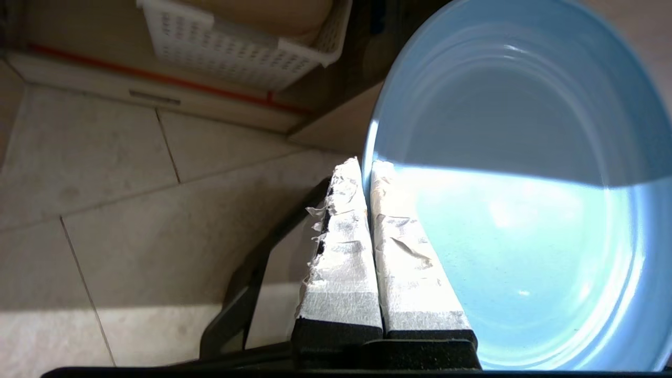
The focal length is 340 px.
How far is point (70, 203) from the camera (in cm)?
53.7
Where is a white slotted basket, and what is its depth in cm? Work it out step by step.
Pixel: (255, 63)
Edge pixels: (153, 45), (342, 45)
Apparent size = 342 - 153 = 189 px
Actual size ≈ 27.6 cm
Depth = focal length × actual size / apparent size = 340 × 27.6 / 189 = 49.7 cm
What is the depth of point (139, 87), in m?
0.49
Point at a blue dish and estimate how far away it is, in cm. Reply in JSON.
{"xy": [521, 130], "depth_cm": 16.9}
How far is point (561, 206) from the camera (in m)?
0.17
